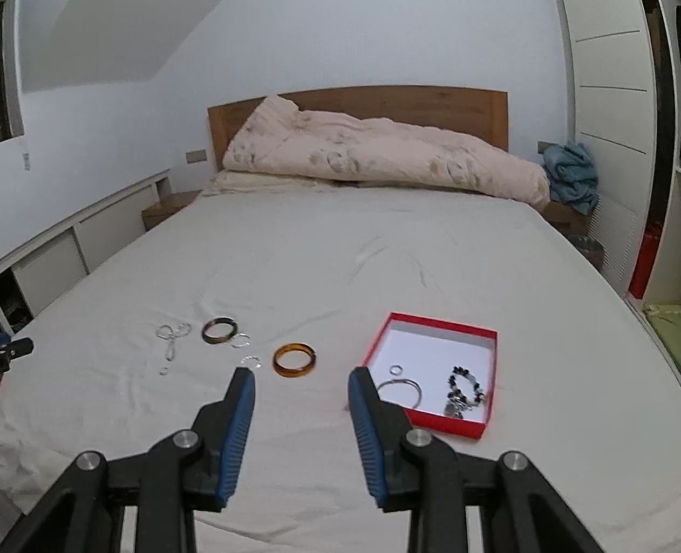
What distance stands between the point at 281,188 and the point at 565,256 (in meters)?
1.294

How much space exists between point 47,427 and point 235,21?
2.267 meters

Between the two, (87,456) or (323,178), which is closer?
(87,456)

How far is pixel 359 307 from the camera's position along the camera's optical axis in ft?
2.269

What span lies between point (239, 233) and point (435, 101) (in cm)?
134.9

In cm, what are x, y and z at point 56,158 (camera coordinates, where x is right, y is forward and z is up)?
(-140.6, 113.9, 62.8)

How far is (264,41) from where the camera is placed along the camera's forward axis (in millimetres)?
1635

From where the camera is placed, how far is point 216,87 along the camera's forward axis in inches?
71.15

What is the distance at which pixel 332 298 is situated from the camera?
73.0cm

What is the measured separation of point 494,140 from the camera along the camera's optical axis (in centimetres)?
168.7

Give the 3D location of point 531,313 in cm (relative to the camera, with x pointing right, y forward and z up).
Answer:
(42.3, 63.8, -7.6)

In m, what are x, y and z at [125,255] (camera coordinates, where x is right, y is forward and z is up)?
(-0.804, 1.059, 0.087)

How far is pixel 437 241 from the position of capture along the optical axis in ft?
3.226

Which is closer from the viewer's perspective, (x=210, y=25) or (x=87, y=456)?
(x=87, y=456)

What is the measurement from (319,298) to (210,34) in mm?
2020

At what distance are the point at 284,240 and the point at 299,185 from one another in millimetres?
636

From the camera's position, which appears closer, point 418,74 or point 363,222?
point 363,222

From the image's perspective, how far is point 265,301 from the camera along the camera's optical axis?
0.731 meters

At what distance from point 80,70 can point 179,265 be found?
1.420 meters

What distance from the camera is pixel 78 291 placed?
32.80 inches

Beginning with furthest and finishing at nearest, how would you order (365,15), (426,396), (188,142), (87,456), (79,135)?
(188,142) > (365,15) > (79,135) > (426,396) > (87,456)

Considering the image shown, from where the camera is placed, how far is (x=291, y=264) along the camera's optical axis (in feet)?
2.910

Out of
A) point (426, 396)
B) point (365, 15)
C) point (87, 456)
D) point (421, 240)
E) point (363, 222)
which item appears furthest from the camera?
point (365, 15)
